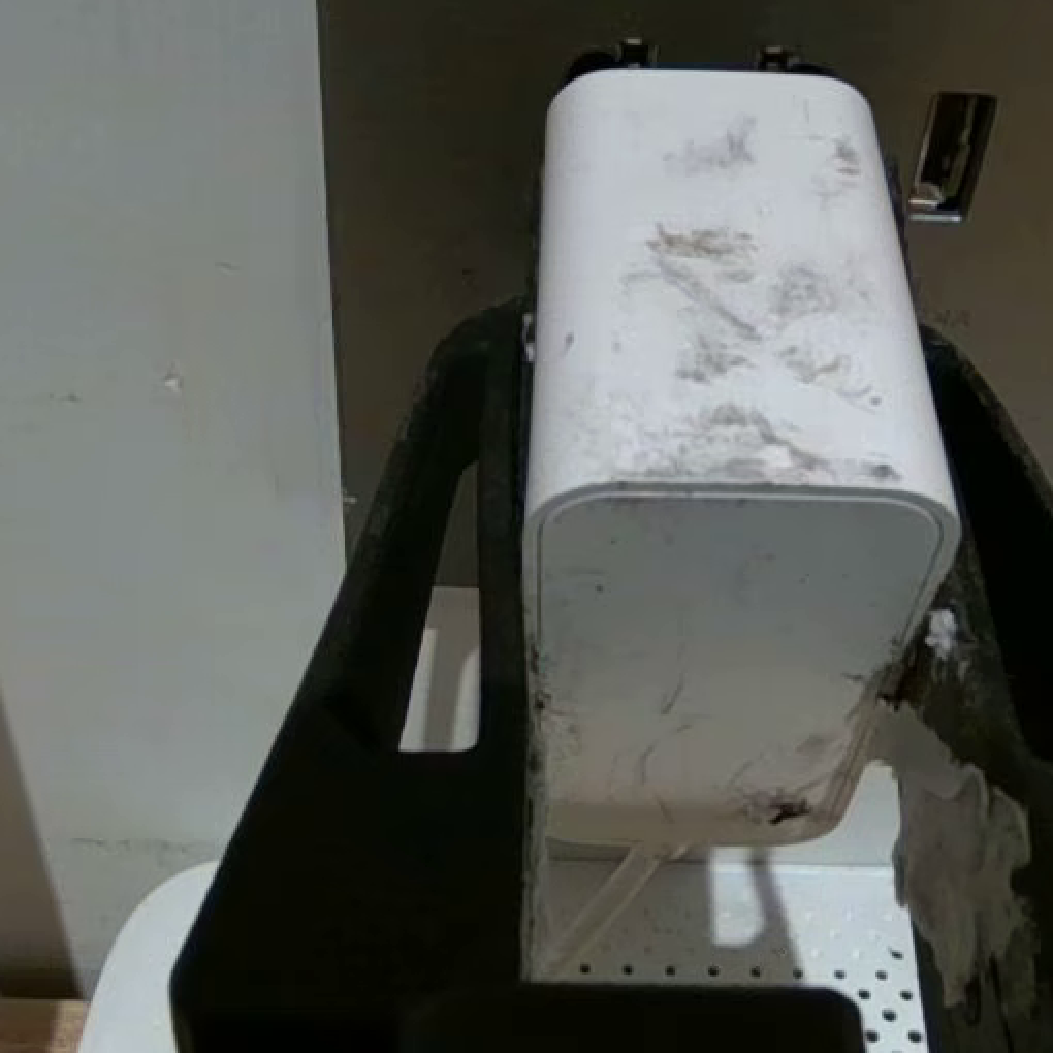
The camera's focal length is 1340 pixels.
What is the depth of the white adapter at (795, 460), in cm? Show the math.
Actual size ≈ 3.0 cm
Opposite edges: (527, 460), (946, 460)
Size in pixels = 946 − 527 = 419 px
Depth = focal length × actual size / size in pixels = 1340 × 3.0 / 419 = 9.6 cm
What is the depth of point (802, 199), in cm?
10.8
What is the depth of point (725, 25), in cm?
11.9
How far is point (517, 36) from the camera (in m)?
0.12
